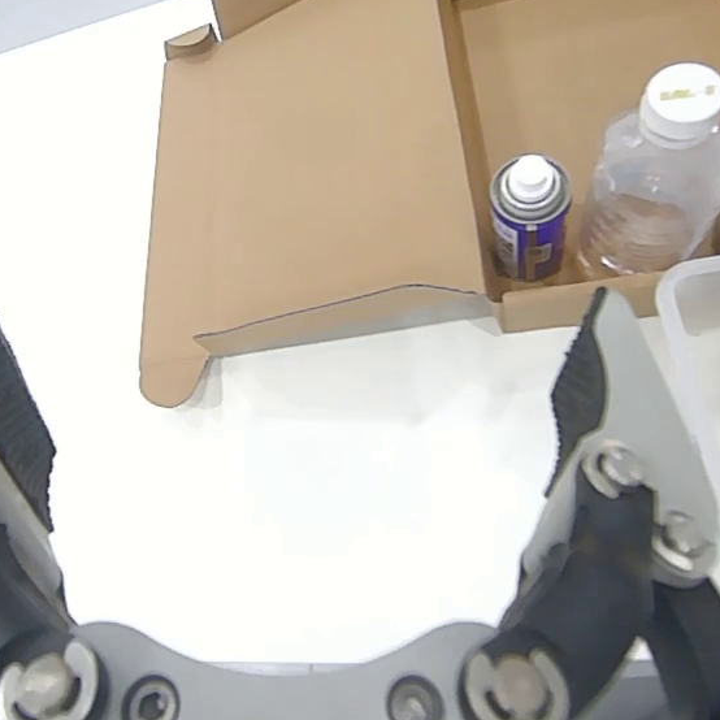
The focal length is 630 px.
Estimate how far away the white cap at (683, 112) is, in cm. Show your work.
Actual size ≈ 3.3 cm
Opposite edges: (683, 63), (683, 141)
Size in pixels = 141 - 63 = 78 px
Distance from the camera = focal length · actual size / size in pixels = 630 · 3.3 / 78 = 26.7 cm
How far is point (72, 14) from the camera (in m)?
2.016
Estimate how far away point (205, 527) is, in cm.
43.0
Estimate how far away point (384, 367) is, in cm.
43.2
